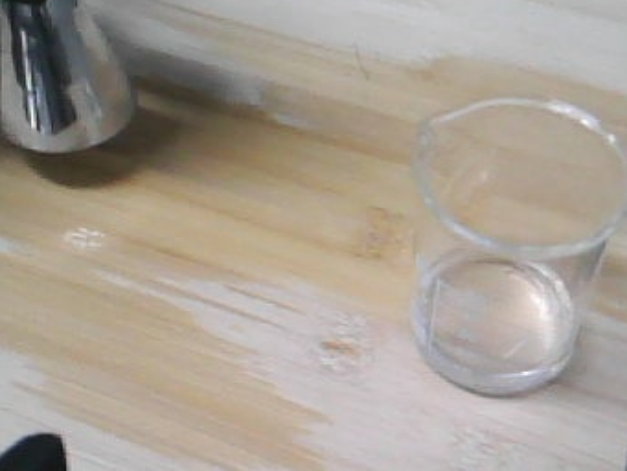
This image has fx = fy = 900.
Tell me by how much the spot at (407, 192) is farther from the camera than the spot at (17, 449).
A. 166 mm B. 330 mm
A
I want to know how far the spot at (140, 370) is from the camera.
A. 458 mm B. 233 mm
B
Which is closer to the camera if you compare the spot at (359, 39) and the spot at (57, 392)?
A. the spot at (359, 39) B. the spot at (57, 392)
B
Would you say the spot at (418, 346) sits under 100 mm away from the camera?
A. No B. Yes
A
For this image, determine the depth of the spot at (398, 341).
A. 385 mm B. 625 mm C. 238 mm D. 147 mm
C
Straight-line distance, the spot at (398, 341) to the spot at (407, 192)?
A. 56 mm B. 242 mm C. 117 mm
A
